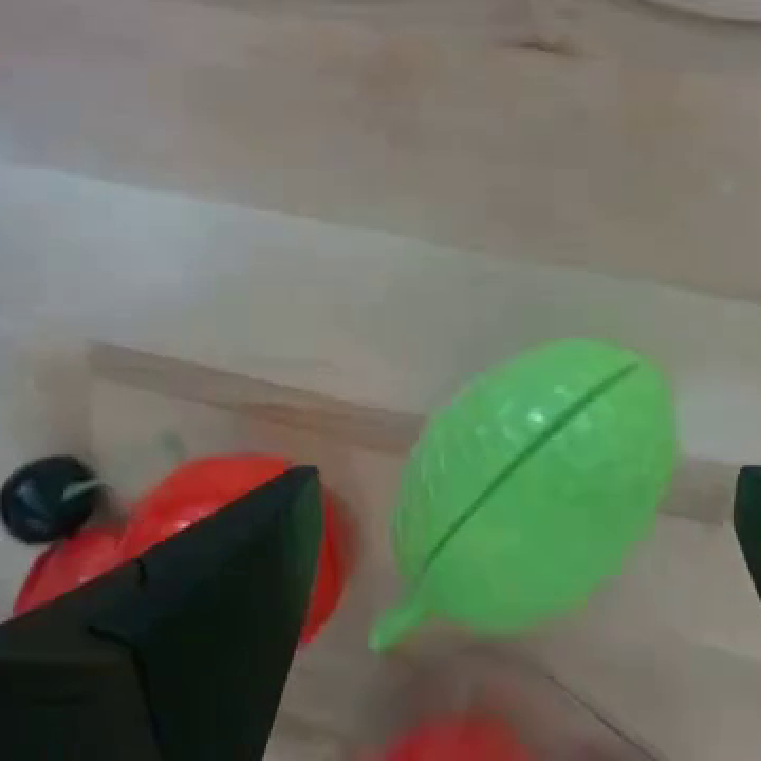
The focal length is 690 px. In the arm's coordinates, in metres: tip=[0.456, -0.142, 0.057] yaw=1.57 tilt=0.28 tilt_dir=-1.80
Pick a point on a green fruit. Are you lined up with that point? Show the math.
Green fruit: pixel (540, 468)
Going straight down, the gripper lands at: (566, 457)
Gap right in the picture ≈ -0.004 m
Gap up in the picture ≈ -0.002 m
Picture right, in the arm's axes = (cos(yaw), sin(yaw)) = (cos(1.57), sin(1.57)) = (0.001, 1.000)
Picture up, in the arm's axes = (-sin(yaw), cos(yaw)) = (-1.000, 0.001)
Move = gap right * picture right + gap up * picture up = -0.004 * (0.001, 1.000) + (-0.002) * (-1.000, 0.001) = (0.002, -0.004) m
Target = tip + move = (0.456, -0.142) + (0.002, -0.004) = (0.458, -0.146) m
Length of the move = sqrt(0.002^2 + (-0.004)^2) = 0.004 m
Lined up (within 0.02 m)? 0.004 < 0.02, so yes
